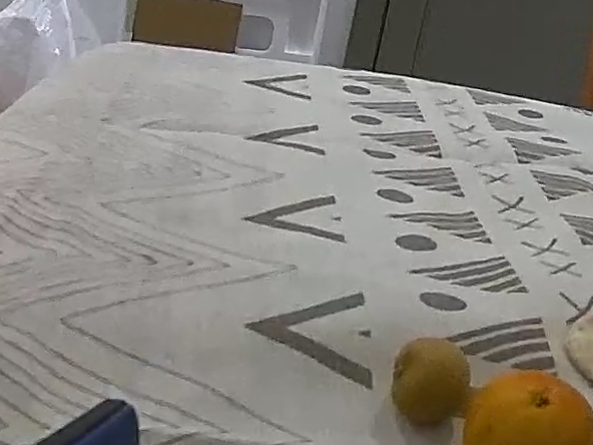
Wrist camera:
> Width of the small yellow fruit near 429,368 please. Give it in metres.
Roughly 0.024 metres
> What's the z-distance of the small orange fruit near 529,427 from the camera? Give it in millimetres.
Roughly 198 millimetres
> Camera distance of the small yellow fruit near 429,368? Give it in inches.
Roughly 9.0 inches
